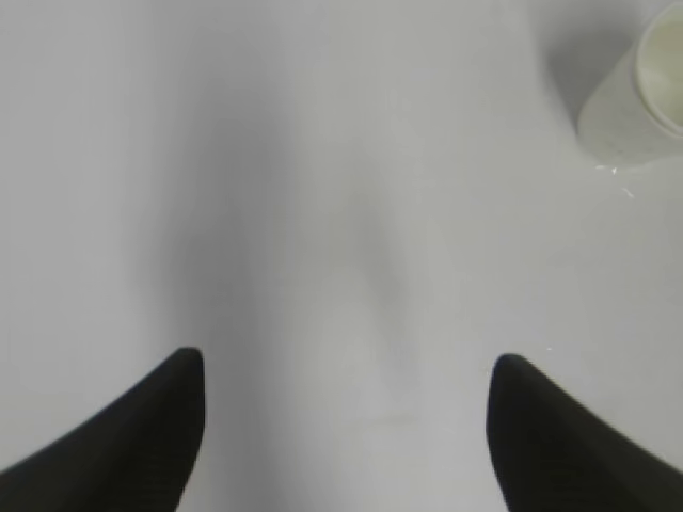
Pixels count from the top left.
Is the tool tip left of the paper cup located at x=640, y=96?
yes
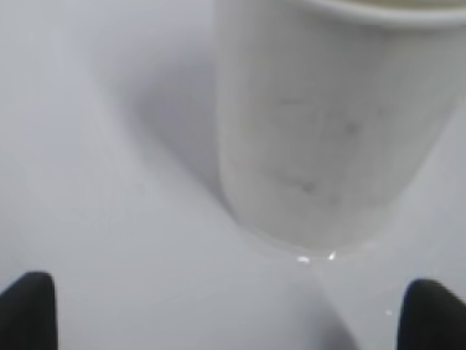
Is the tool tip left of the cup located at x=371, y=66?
yes
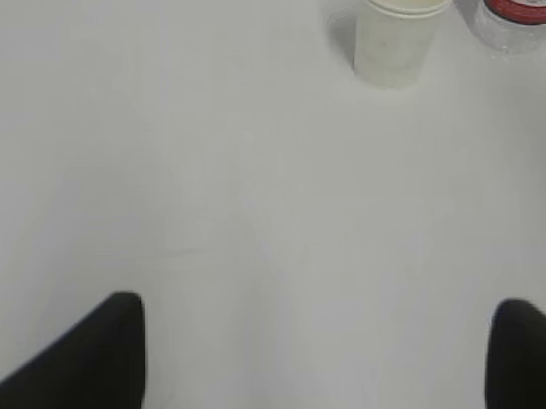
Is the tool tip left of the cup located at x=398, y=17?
yes
